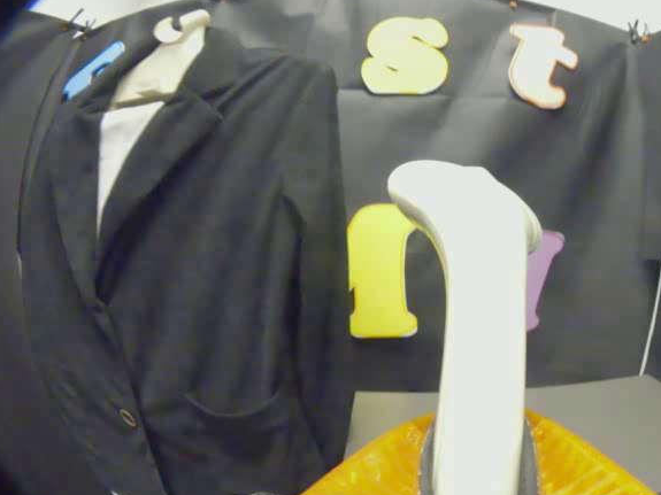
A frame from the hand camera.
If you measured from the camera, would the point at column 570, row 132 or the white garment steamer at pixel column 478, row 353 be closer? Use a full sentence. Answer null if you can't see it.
Of the white garment steamer at pixel column 478, row 353 and the point at column 570, row 132, the one nearer the lens is the white garment steamer at pixel column 478, row 353.
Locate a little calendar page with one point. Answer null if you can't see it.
null
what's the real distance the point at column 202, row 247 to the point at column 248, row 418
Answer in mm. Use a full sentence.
A string stretched from the point at column 202, row 247 to the point at column 248, row 418 would measure 170 millimetres.
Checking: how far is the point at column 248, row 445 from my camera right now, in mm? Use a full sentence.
From where the picture was taken, the point at column 248, row 445 is about 305 millimetres away.
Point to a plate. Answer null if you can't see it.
null
